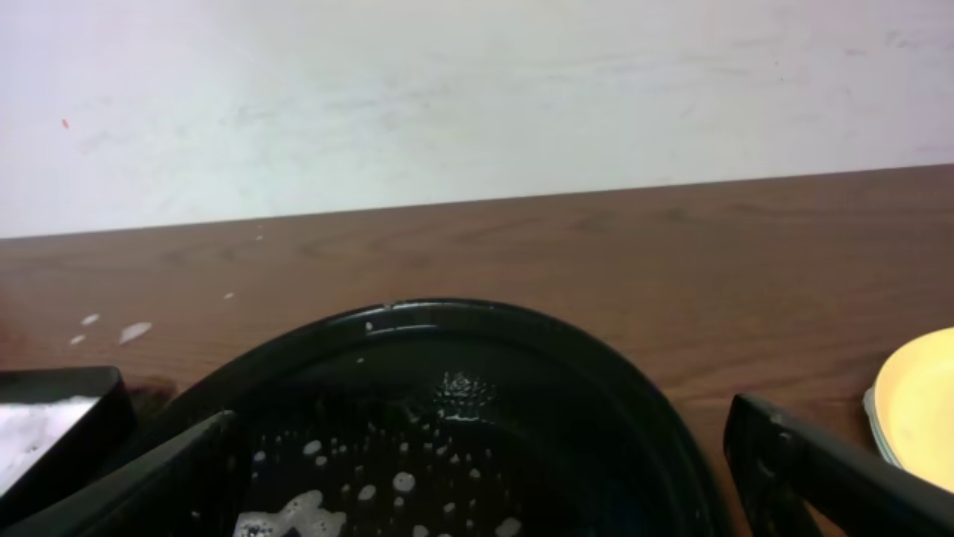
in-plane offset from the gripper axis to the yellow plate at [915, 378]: right: 261 mm, down: 106 mm
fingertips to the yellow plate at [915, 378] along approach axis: 160 mm
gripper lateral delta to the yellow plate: right: 261 mm
